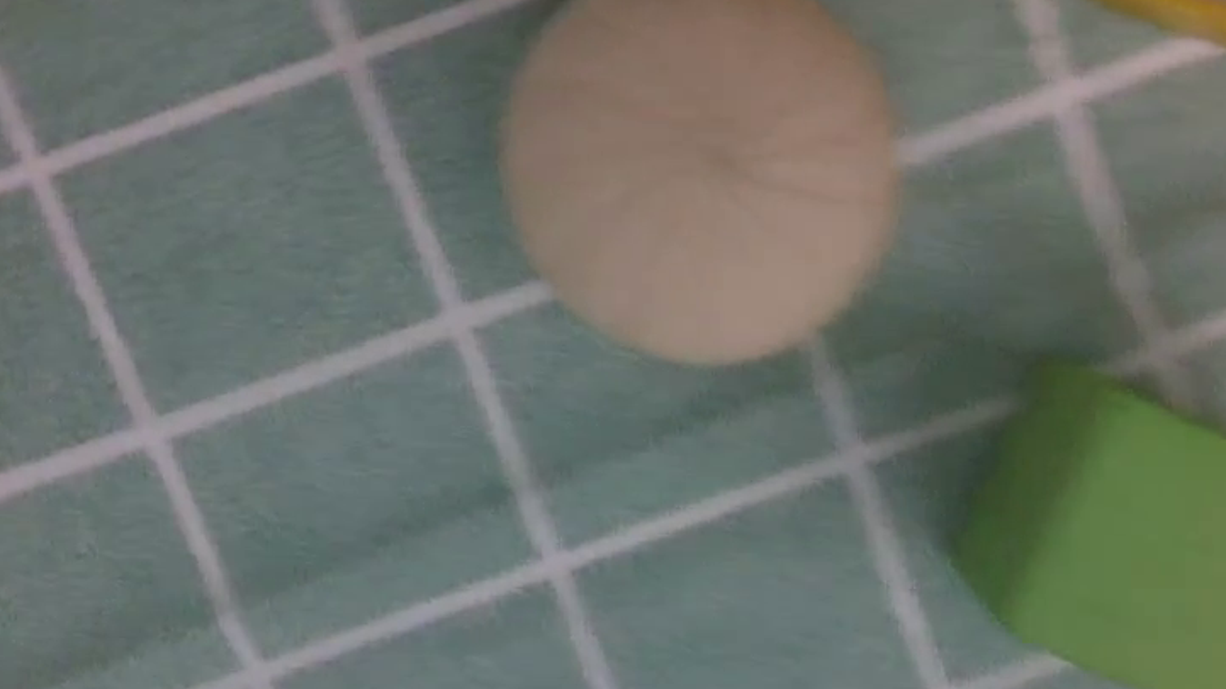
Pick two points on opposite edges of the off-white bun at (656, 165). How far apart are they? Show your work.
Real size: about 5.2 cm
Edge pixels: (505, 179), (891, 144)
Size in the image = sqrt((891 - 505)^2 + (179 - 144)^2) = 388 px
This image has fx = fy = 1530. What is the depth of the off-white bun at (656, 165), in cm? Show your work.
Depth = focal length * real size / size in the image = 1530 * 5.2 / 388 = 20.5 cm
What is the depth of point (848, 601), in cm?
23.4
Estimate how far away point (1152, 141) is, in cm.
22.7
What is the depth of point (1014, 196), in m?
0.227
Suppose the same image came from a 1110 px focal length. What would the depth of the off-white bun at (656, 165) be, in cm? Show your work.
Depth = focal length * real size / size in the image = 1110 * 5.2 / 388 = 14.9 cm
